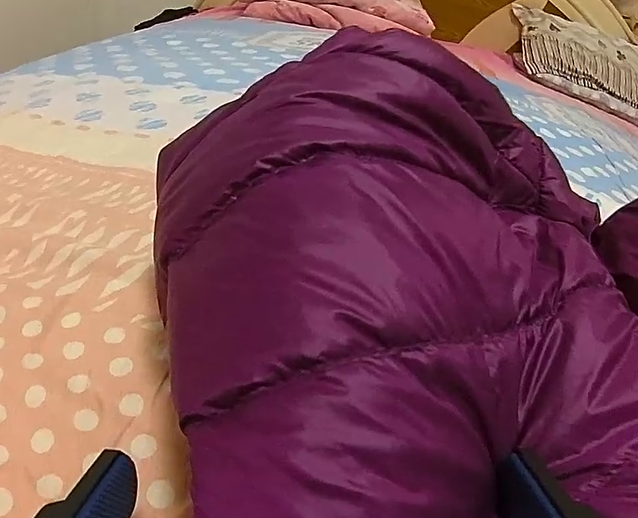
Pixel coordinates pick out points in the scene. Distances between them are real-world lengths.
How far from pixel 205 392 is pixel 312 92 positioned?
94 millimetres

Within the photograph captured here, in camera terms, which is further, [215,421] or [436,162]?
[436,162]

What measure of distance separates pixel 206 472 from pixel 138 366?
0.09 m

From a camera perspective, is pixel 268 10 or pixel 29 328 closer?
pixel 29 328

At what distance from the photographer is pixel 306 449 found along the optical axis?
86 millimetres

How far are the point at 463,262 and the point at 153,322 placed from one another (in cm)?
13.4

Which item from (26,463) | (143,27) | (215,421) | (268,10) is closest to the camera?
(215,421)

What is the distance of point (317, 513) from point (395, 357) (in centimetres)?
3.7

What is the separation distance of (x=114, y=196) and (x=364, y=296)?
0.744 feet

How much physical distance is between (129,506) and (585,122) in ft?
3.66

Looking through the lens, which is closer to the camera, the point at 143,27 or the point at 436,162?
the point at 436,162

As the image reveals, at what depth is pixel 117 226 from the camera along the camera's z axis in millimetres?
249

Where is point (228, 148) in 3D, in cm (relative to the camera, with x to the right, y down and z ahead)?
(-2.8, -3.4, 14.0)

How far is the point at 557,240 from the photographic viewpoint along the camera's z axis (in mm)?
151

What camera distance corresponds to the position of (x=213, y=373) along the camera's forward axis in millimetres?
106

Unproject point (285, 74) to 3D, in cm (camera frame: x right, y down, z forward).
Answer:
(-1.1, -6.4, 15.3)

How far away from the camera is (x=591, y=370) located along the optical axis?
0.11 metres

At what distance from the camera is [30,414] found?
0.14m

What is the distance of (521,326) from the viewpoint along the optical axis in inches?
4.75

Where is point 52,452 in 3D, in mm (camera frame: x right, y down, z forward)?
(-90, 62, 129)

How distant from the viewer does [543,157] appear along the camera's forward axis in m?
0.18

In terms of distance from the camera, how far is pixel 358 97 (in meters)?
0.14

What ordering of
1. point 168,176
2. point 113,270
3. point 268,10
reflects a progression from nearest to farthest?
1. point 168,176
2. point 113,270
3. point 268,10
